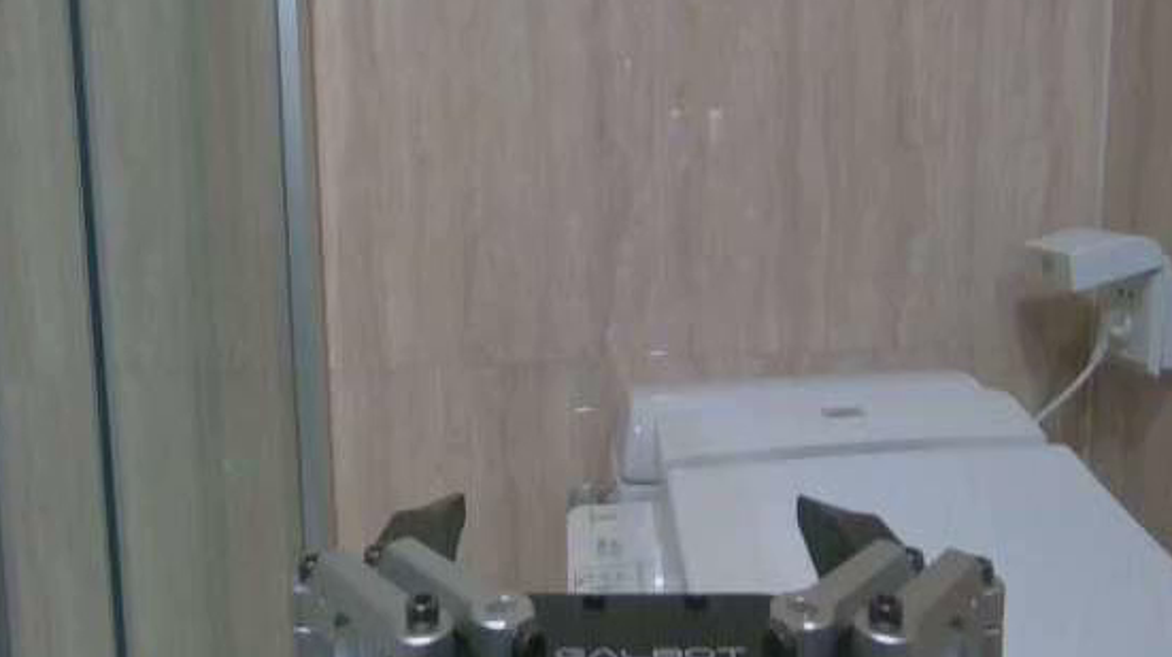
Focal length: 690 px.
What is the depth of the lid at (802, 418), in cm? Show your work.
Physical size ≈ 42.4 cm
Endpoints: (614, 438), (1008, 397)
Apparent size = √((1008 - 614)² + (438 - 397)²) = 396 px
Depth = focal length × physical size / apparent size = 690 × 42.4 / 396 = 73.9 cm
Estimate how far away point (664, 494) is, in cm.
64.4
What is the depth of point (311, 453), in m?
0.88
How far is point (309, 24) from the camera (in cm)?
87.1
